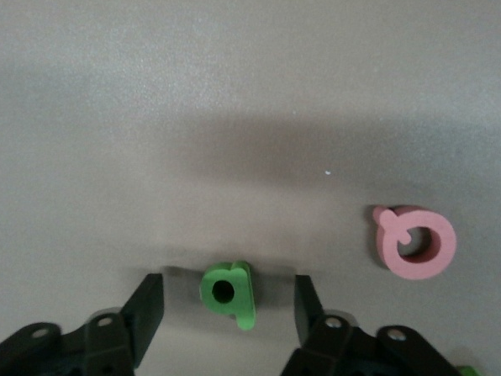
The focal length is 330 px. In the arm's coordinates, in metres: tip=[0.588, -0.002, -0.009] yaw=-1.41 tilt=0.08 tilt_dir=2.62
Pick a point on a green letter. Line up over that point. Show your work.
Green letter: at (228, 294)
Spot straight below the gripper: (227, 300)
Gap right in the picture ≈ 0.001 m
Gap up in the picture ≈ 0.005 m
Picture right, in the arm's axes = (cos(yaw), sin(yaw)) = (cos(-1.41), sin(-1.41)) = (0.160, -0.987)
Picture up, in the arm's axes = (-sin(yaw), cos(yaw)) = (0.987, 0.160)
Move = gap right × picture right + gap up × picture up = 0.001 × (0.160, -0.987) + 0.005 × (0.987, 0.160) = (0.005, 0.000) m
Goal = tip + move = (0.588, -0.002) + (0.005, 0.000) = (0.593, -0.002) m
Distance to move = √(0.005² + 0.000²) = 0.005 m
Lined up before the move (within 0.02 m)? 0.005 < 0.02, so yes
